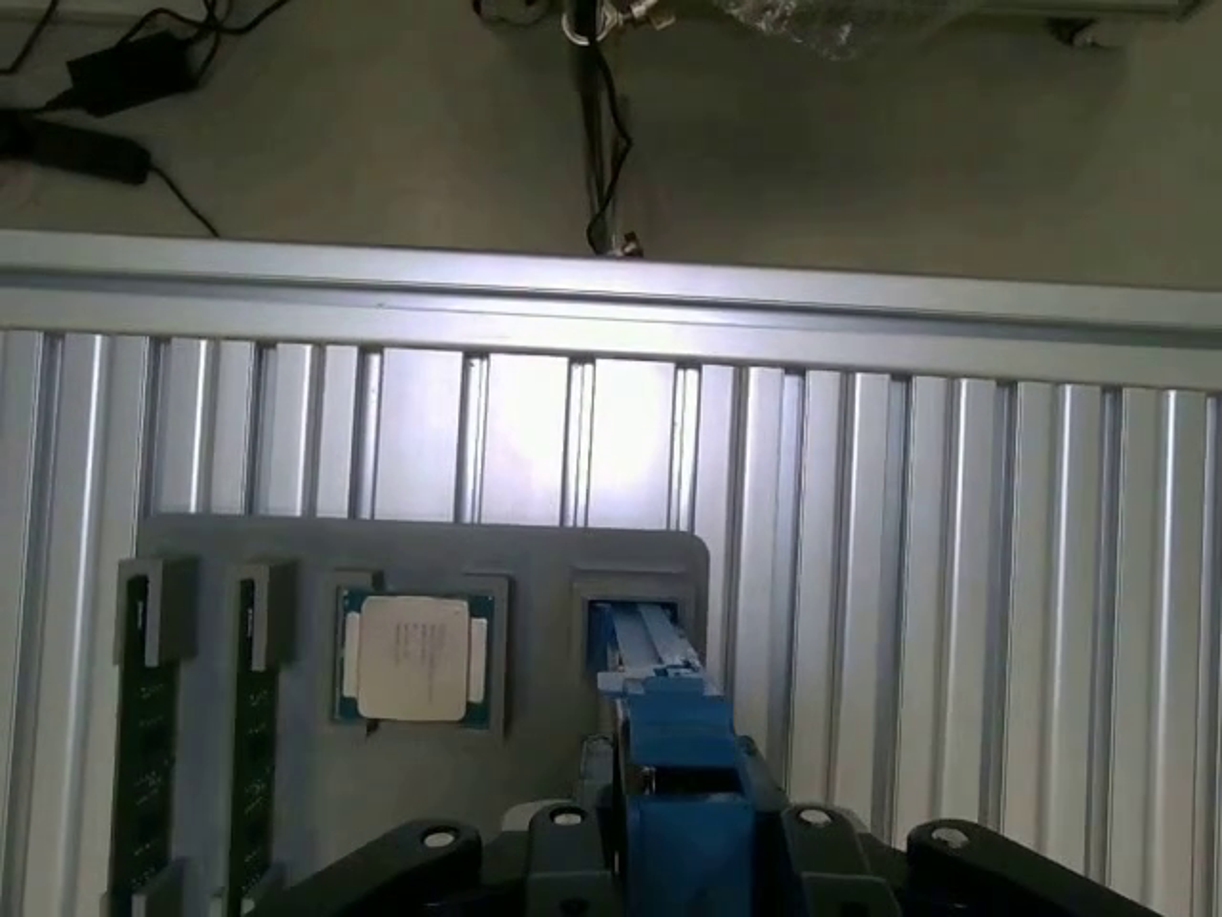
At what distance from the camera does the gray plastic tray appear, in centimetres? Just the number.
27.0
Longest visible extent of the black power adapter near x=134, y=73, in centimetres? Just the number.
18.8
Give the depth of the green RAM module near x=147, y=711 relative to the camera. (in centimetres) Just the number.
25.6
